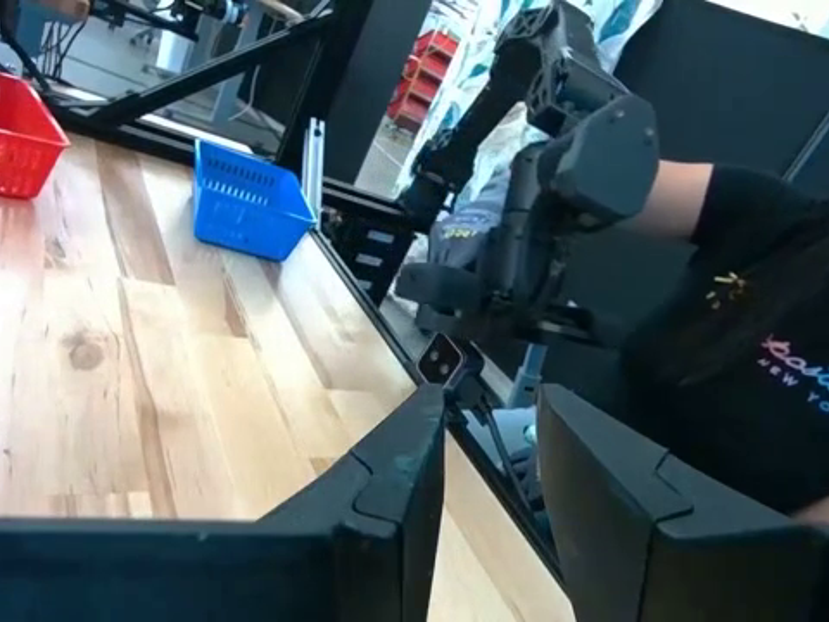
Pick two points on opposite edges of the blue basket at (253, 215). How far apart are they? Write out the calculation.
Real span ~ 11.3 cm
Opposite edges: (194, 188), (315, 223)
Apparent span = sqrt((315 - 194)**2 + (223 - 188)**2) = 126 px
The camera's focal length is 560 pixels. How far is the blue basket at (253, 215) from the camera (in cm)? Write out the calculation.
Depth = focal length * real span / apparent span = 560 * 11.3 / 126 = 50.2 cm
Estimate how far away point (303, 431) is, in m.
0.373
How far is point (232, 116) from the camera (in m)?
3.527
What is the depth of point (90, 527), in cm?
3.4
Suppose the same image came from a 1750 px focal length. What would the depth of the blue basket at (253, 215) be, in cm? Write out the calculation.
Depth = focal length * real span / apparent span = 1750 * 11.3 / 126 = 156.9 cm
